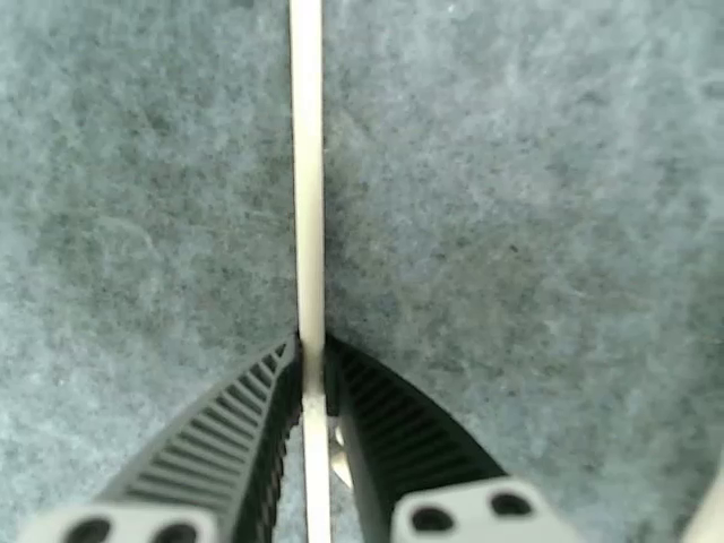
Q1. So how far away from us is the surface at (354, 28) in this picture? Tell me briefly.
A1. Measured from the camera, the surface at (354, 28) is 11.2 centimeters away.

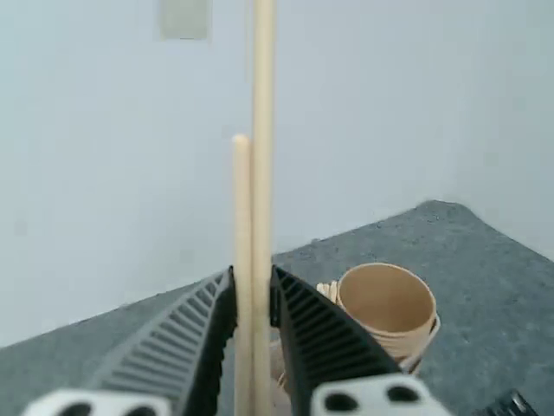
Q2. So how far away from us is the surface at (132, 354) in this picture? Tell me briefly.
A2. Measured from the camera, the surface at (132, 354) is 8.6 centimeters away.

